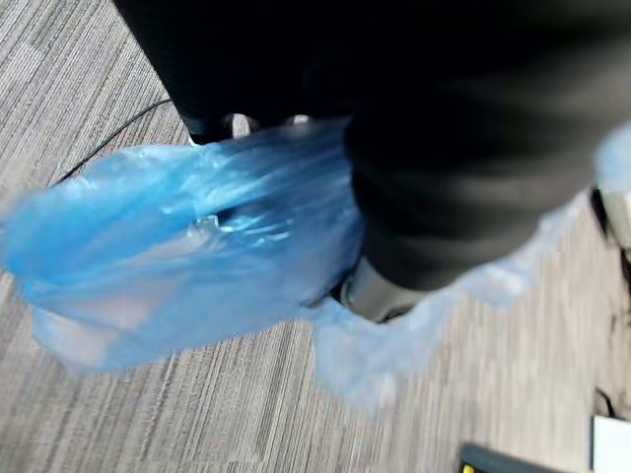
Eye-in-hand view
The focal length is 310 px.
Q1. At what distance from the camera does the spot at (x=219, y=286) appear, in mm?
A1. 112 mm.

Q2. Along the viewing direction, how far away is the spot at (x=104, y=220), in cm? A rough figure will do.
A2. 11 cm.

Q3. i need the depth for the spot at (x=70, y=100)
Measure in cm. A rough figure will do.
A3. 50 cm.

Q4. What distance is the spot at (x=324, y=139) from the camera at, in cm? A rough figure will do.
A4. 10 cm.

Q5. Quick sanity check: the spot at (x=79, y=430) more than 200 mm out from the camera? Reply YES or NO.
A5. YES.

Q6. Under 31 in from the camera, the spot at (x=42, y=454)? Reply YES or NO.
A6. YES.

